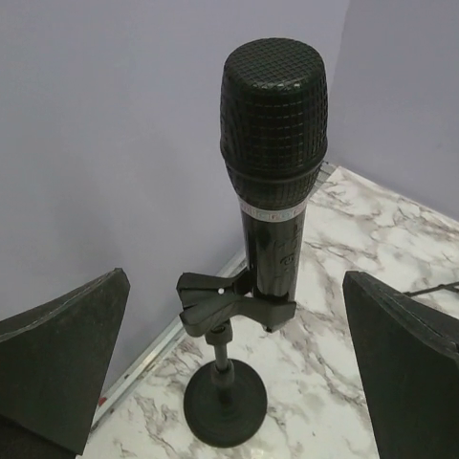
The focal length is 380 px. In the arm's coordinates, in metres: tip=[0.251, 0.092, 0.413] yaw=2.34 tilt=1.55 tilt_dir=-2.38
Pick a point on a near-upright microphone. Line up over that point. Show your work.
Near-upright microphone: pixel (273, 107)
Spot straight below the gripper: (233, 450)
Offset right in the image ~ 0.011 m
Offset up in the image ~ 0.027 m
Image right, in the arm's axes = (cos(yaw), sin(yaw)) = (cos(2.34), sin(2.34)) = (-0.696, 0.718)
Image up, in the arm's axes = (-sin(yaw), cos(yaw)) = (-0.718, -0.696)
Move = offset right * image right + offset up * image up = 0.011 * (-0.696, 0.718) + 0.027 * (-0.718, -0.696) = (-0.027, -0.011) m
New position = tip + move = (0.251, 0.092) + (-0.027, -0.011) = (0.224, 0.081) m
Distance to move = sqrt((-0.027)**2 + (-0.011)**2) = 0.029 m
Lined up before moving (within 0.02 m)? 0.029 >= 0.02, so no
